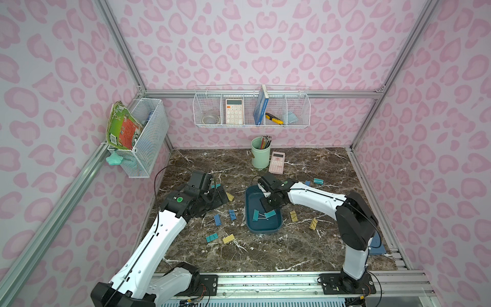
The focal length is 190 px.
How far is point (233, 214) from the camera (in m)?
0.938
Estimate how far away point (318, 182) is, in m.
1.048
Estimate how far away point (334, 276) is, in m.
0.759
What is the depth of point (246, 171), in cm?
111.7
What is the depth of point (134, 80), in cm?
89.3
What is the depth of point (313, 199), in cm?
57.1
